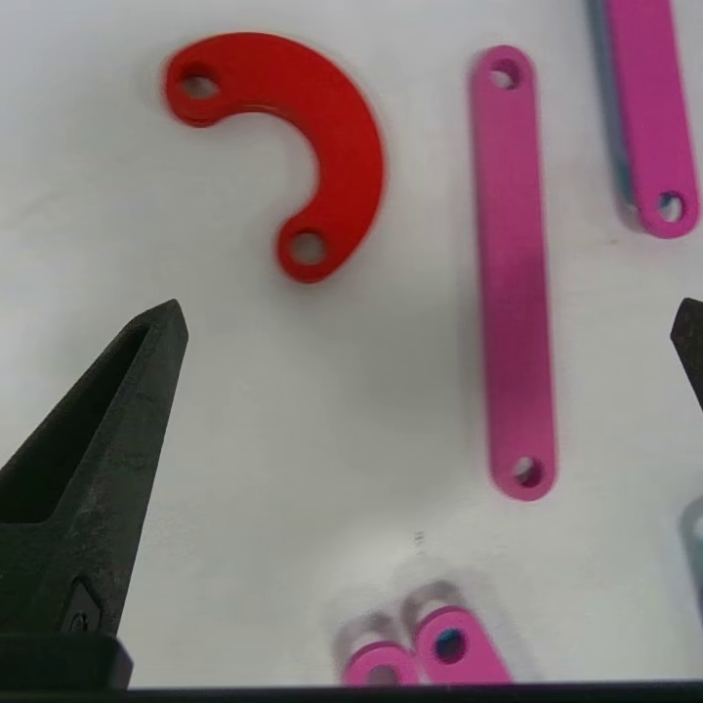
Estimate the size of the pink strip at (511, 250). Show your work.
True size ≈ 12.8 cm
Endpoints: (501, 46), (525, 499)
Apparent size = sqrt((525 - 501)^2 + (499 - 46)^2) = 454 px
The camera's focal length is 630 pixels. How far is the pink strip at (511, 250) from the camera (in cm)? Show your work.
Depth = focal length * true size / apparent size = 630 * 12.8 / 454 = 17.8 cm
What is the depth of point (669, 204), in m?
0.19
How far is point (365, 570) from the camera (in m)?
0.17
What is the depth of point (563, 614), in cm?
18.5
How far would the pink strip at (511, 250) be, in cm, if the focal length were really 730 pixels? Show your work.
Depth = focal length * true size / apparent size = 730 * 12.8 / 454 = 20.6 cm
